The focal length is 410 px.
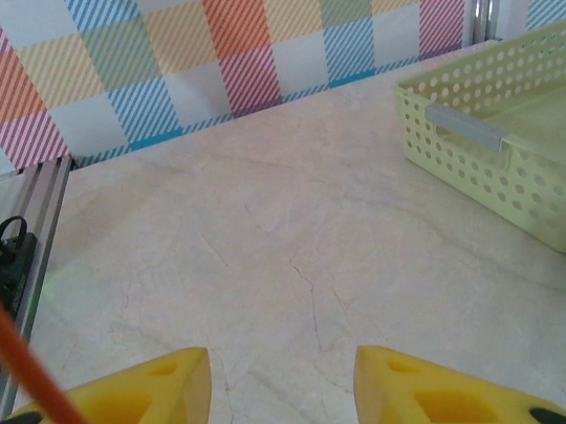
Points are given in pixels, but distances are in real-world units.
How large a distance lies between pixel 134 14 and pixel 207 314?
449mm

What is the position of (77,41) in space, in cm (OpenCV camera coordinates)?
(-28.3, -23.4, 55.5)

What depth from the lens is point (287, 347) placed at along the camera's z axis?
286 mm

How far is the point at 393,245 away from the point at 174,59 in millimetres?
444

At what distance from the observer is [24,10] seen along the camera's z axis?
1.700 feet

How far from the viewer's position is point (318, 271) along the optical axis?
33.9cm

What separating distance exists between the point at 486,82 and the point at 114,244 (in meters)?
0.43

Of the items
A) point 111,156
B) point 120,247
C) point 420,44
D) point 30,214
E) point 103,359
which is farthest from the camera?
point 420,44

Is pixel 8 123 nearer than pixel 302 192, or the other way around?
pixel 302 192

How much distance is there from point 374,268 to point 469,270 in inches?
2.72

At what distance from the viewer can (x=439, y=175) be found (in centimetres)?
40.0

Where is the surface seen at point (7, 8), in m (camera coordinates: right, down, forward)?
(-0.350, -0.259, 0.511)

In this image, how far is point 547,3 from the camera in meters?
0.61

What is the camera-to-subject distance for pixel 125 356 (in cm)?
30.5

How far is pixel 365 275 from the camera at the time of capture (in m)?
0.33

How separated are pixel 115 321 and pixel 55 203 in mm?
253

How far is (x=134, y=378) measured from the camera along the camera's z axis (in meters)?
0.07

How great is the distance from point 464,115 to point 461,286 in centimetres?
13.4

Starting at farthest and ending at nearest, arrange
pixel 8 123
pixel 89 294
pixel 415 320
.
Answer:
pixel 8 123 > pixel 89 294 > pixel 415 320

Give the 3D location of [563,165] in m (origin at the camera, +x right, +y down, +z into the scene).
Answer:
(0.178, -0.029, 0.262)

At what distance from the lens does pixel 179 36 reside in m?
0.59

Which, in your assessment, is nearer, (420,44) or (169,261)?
(169,261)

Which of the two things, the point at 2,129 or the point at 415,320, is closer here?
the point at 415,320
